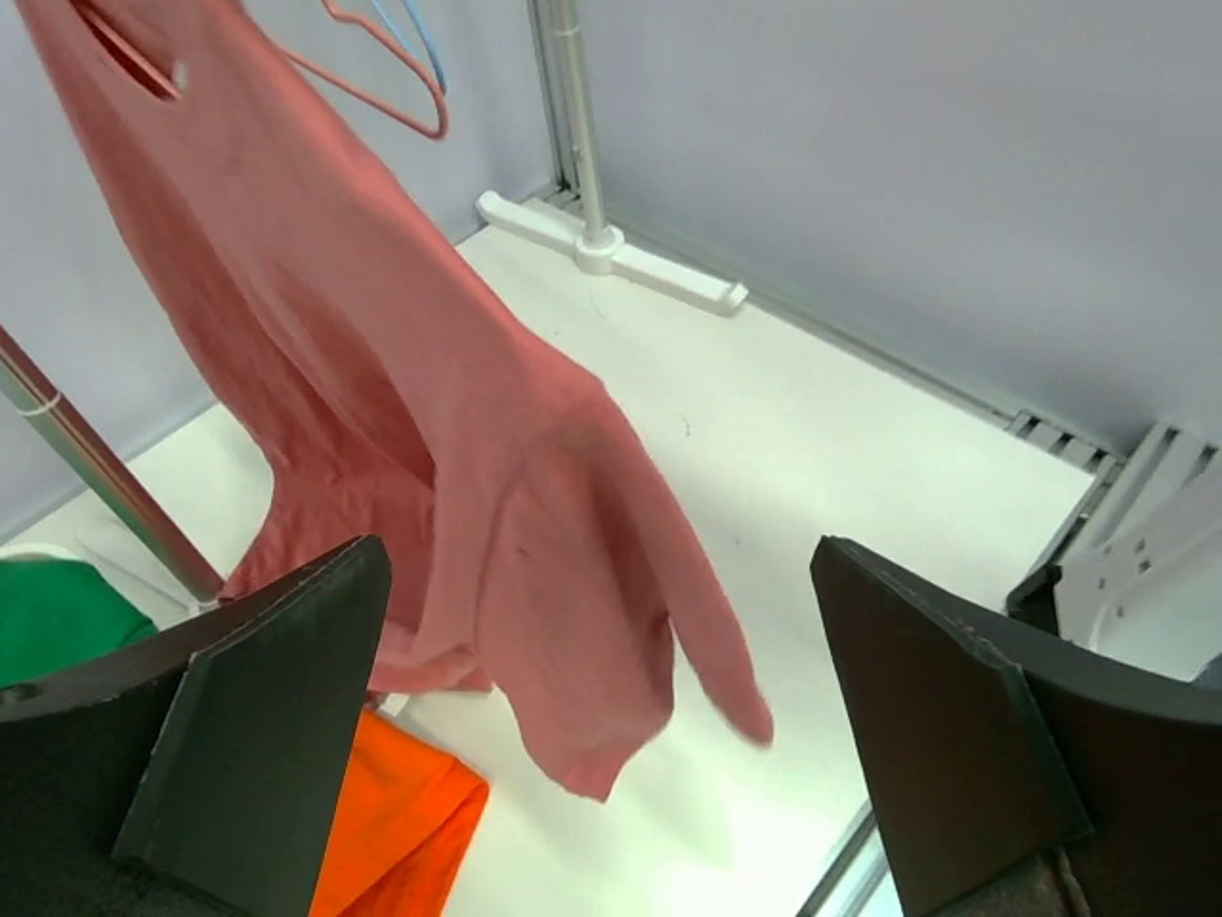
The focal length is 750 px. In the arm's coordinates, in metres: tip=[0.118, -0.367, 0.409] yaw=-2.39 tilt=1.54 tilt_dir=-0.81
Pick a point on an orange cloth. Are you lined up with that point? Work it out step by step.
Orange cloth: at (409, 810)
Where the gripper would land if lowered straight down: (666, 898)
Offset right in the image ~ -0.162 m
Offset up in the image ~ 0.046 m
Image right, in the arm's axes = (cos(yaw), sin(yaw)) = (cos(-2.39), sin(-2.39)) = (-0.731, -0.683)
Image up, in the arm's axes = (-sin(yaw), cos(yaw)) = (0.683, -0.731)
Move = offset right * image right + offset up * image up = -0.162 * (-0.731, -0.683) + 0.046 * (0.683, -0.731) = (0.150, 0.077) m
Goal = tip + move = (0.118, -0.367) + (0.150, 0.077) = (0.268, -0.290) m
Length of the move = sqrt(0.150**2 + 0.077**2) = 0.169 m
Lined up (within 0.02 m)? 0.169 >= 0.02, so no
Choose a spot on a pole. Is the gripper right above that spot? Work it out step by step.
Pole: at (41, 402)
Where the gripper would land if lowered straight down: (666, 898)
Offset right in the image ~ -0.336 m
Offset up in the image ~ 0.206 m
Image right, in the arm's axes = (cos(yaw), sin(yaw)) = (cos(-2.39), sin(-2.39)) = (-0.731, -0.683)
Image up, in the arm's axes = (-sin(yaw), cos(yaw)) = (0.683, -0.731)
Move = offset right * image right + offset up * image up = -0.336 * (-0.731, -0.683) + 0.206 * (0.683, -0.731) = (0.386, 0.079) m
Goal = tip + move = (0.118, -0.367) + (0.386, 0.079) = (0.504, -0.288) m
Length of the move = sqrt(0.386**2 + 0.079**2) = 0.394 m
Lined up (within 0.02 m)? 0.394 >= 0.02, so no
